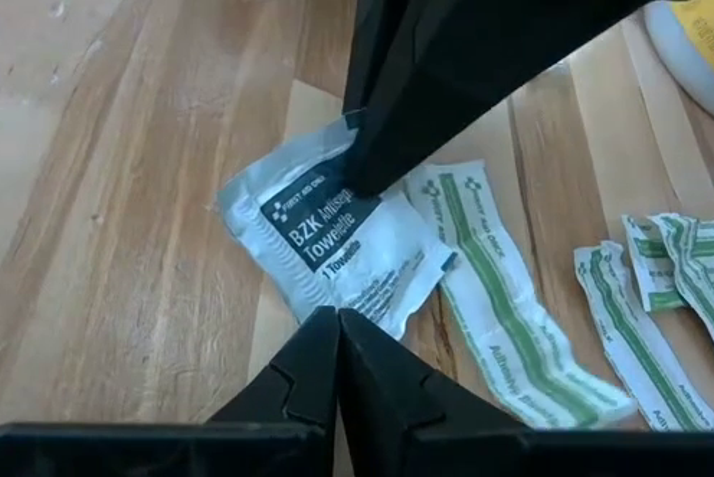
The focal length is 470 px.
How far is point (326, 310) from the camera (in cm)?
10.5
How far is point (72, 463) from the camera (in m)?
0.034
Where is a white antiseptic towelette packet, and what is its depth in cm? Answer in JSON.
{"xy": [347, 251], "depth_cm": 11.8}
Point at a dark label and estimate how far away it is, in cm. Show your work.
Position in the image: (315, 212)
Endpoints: (298, 179), (348, 238)
Span in pixels = sqrt((348 - 298)^2 + (238 - 179)^2) = 77 px
Actual span: about 2.0 cm
Depth = focal length * actual span / span in pixels = 470 * 2.0 / 77 = 12.2 cm
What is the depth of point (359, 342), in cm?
8.6
